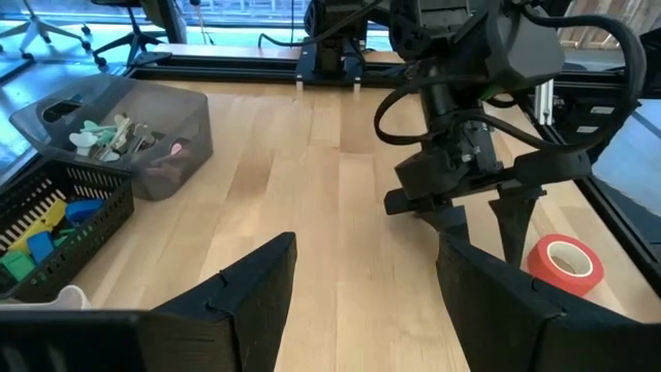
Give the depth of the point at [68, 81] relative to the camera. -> About 2286 mm.
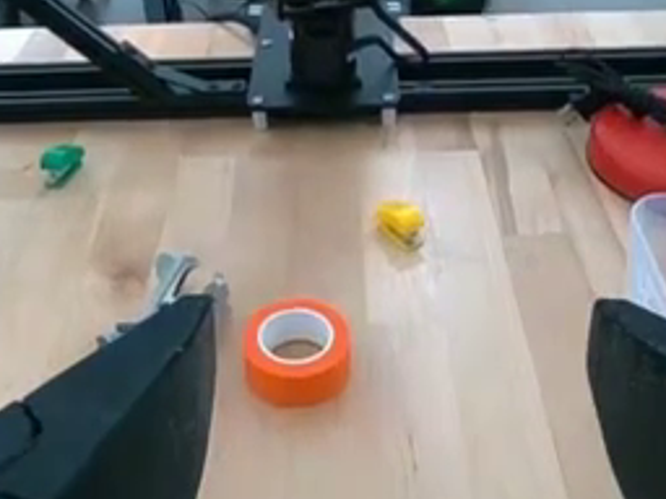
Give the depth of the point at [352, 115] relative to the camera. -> About 708 mm.
